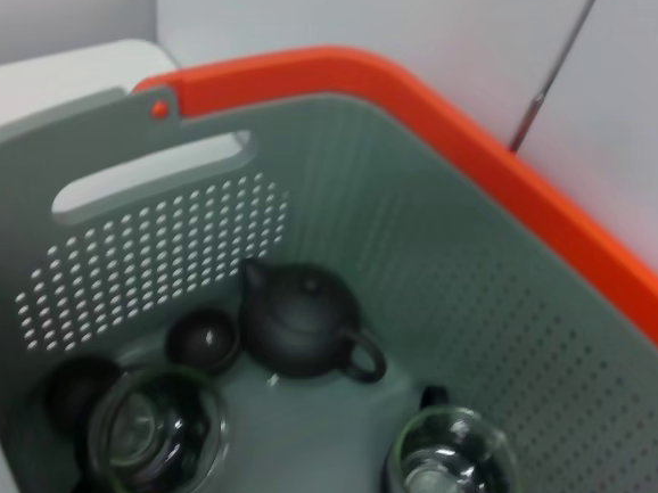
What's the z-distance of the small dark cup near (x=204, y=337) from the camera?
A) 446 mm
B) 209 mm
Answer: A
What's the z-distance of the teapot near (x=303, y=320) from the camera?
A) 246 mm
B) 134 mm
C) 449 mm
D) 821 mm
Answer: C
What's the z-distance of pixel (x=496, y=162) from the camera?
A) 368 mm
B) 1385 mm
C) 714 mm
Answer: A
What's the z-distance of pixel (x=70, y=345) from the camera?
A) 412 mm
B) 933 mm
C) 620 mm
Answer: A
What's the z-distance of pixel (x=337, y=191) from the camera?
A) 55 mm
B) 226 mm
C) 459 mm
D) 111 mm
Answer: C
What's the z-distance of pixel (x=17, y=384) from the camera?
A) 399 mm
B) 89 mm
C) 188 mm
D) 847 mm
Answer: A
